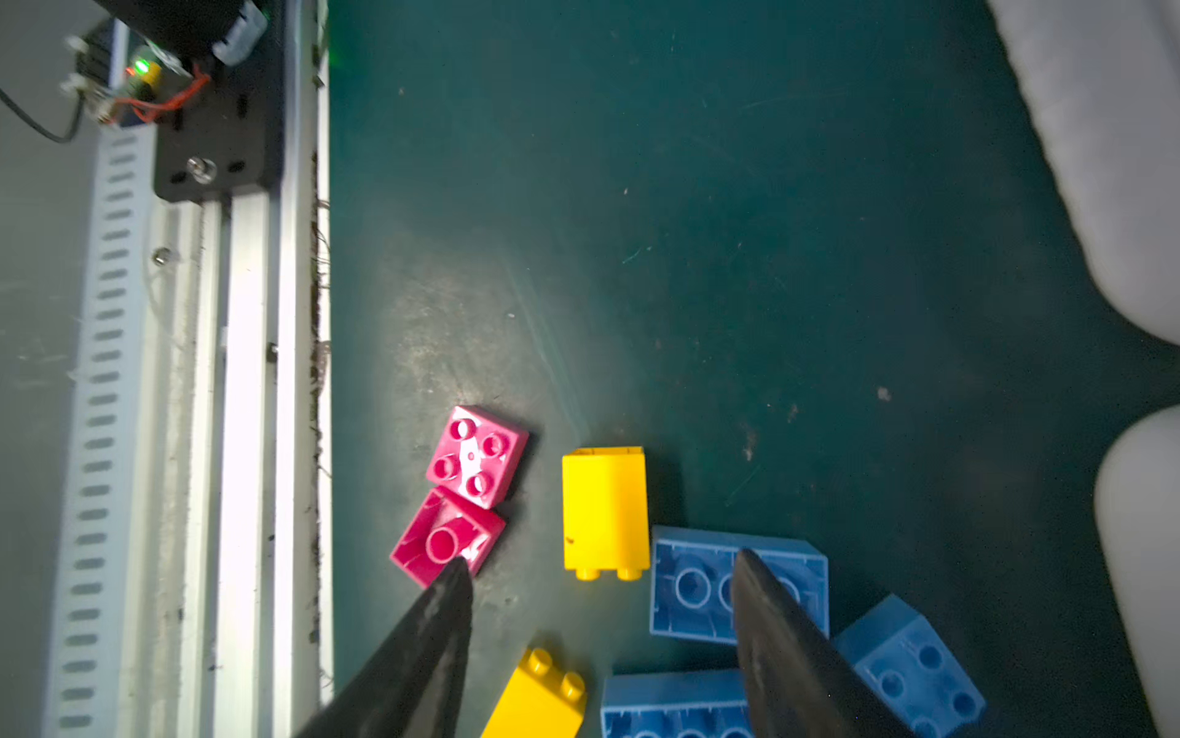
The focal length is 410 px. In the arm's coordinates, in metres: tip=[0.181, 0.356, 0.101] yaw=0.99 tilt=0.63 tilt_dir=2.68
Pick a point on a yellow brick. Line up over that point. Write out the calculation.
Yellow brick: pixel (604, 475)
Where the gripper would land: (603, 511)
Gap right in the image ≈ 0.000 m
Gap up in the image ≈ 0.012 m
Image right, in the arm's axes = (cos(yaw), sin(yaw)) = (cos(0.99), sin(0.99)) = (0.549, 0.836)
Image up, in the arm's axes = (-sin(yaw), cos(yaw)) = (-0.836, 0.549)
Move = gap right × image right + gap up × image up = 0.000 × (0.549, 0.836) + 0.012 × (-0.836, 0.549) = (-0.010, 0.007) m
New position = tip + move = (0.181, 0.356) + (-0.010, 0.007) = (0.171, 0.363) m
Distance to move = √((-0.010)² + 0.007²) = 0.012 m
Lined up before moving (within 0.02 m)? 0.012 < 0.02, so yes
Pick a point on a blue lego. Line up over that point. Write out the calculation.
Blue lego: pixel (895, 652)
Where the gripper would land: (603, 511)
Gap right in the image ≈ 0.103 m
Gap up in the image ≈ -0.046 m
Image right, in the arm's axes = (cos(yaw), sin(yaw)) = (cos(0.99), sin(0.99)) = (0.549, 0.836)
Image up, in the arm's axes = (-sin(yaw), cos(yaw)) = (-0.836, 0.549)
Move = gap right × image right + gap up × image up = 0.103 × (0.549, 0.836) + (-0.046) × (-0.836, 0.549) = (0.095, 0.061) m
New position = tip + move = (0.181, 0.356) + (0.095, 0.061) = (0.276, 0.417) m
Distance to move = √(0.095² + 0.061²) = 0.113 m
Lined up before moving (within 0.02 m)? 0.113 ≥ 0.02, so no
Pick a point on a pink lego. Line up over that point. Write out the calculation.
Pink lego: pixel (481, 444)
Where the gripper would land: (603, 511)
Gap right in the image ≈ -0.050 m
Gap up in the image ≈ 0.022 m
Image right, in the arm's axes = (cos(yaw), sin(yaw)) = (cos(0.99), sin(0.99)) = (0.549, 0.836)
Image up, in the arm's axes = (-sin(yaw), cos(yaw)) = (-0.836, 0.549)
Move = gap right × image right + gap up × image up = -0.050 × (0.549, 0.836) + 0.022 × (-0.836, 0.549) = (-0.046, -0.030) m
New position = tip + move = (0.181, 0.356) + (-0.046, -0.030) = (0.135, 0.326) m
Distance to move = √((-0.046)² + (-0.030)²) = 0.055 m
Lined up before moving (within 0.02 m)? 0.055 ≥ 0.02, so no
